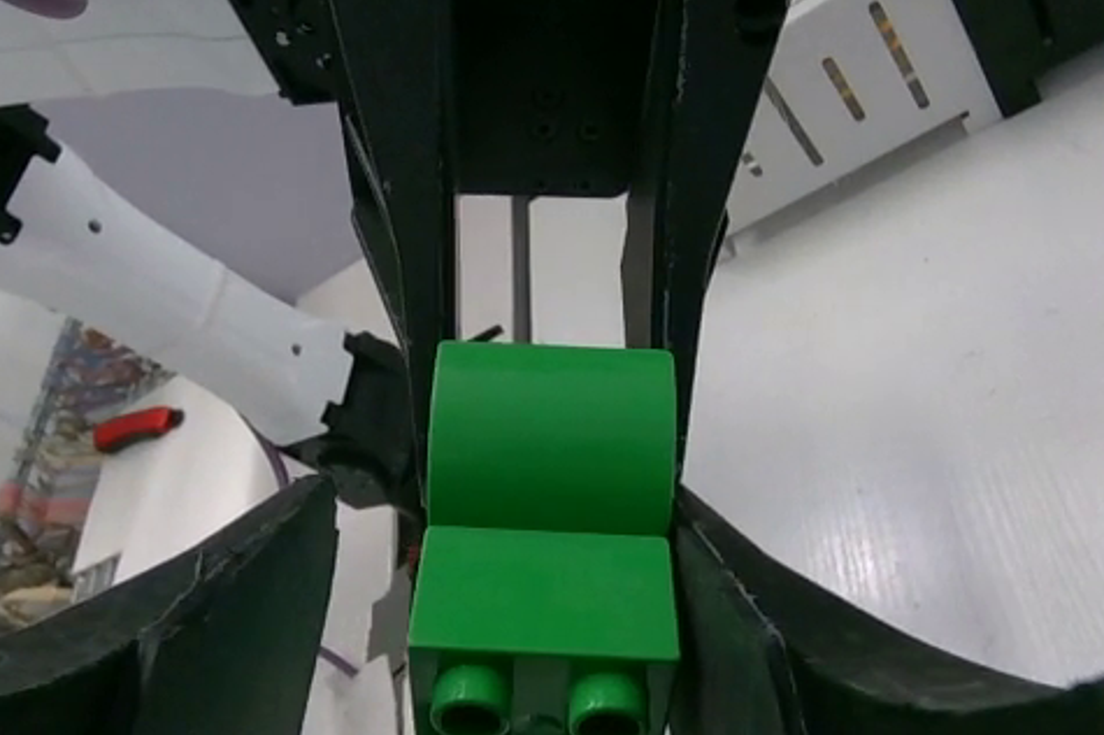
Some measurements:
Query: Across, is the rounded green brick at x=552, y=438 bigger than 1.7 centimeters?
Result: yes
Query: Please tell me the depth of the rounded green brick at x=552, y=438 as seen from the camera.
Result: 11.9 centimeters
